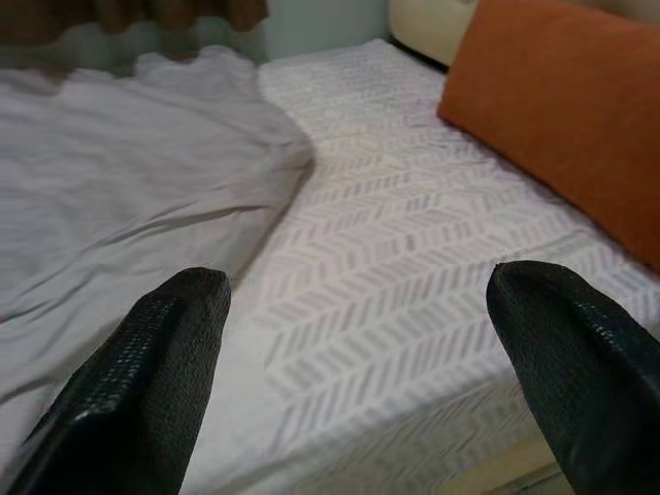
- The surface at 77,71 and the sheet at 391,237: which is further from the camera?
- The surface at 77,71 is further.
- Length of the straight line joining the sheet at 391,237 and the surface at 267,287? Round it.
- roughly 0.17 m
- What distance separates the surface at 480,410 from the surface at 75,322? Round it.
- Looks like 0.40 m.
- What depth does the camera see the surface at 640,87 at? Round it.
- Approximately 0.45 m.
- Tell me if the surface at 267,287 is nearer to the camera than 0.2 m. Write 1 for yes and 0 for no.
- 0
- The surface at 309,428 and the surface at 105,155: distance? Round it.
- It's about 0.58 m.
